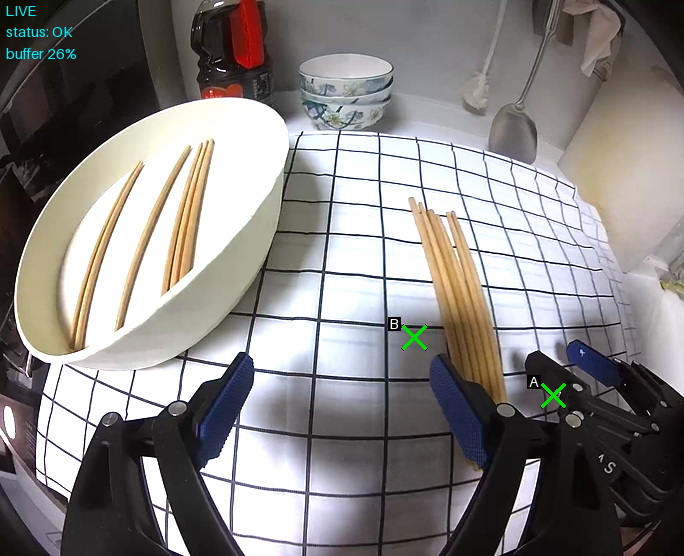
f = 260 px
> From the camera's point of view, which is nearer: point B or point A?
Point A
